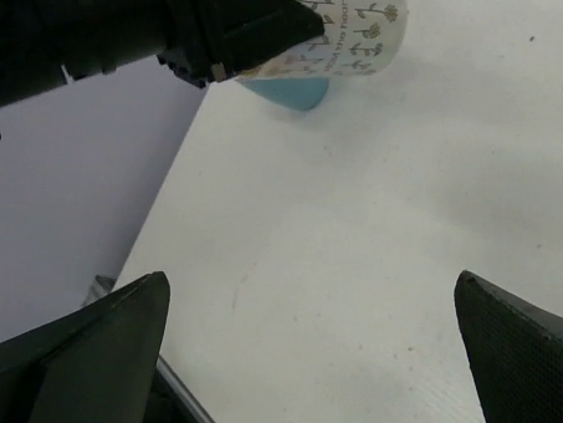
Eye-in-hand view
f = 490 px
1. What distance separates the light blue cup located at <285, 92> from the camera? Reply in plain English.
546 millimetres, roughly.
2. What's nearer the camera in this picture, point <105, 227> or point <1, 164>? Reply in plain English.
point <1, 164>
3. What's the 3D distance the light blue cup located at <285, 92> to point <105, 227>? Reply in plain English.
approx 400 millimetres
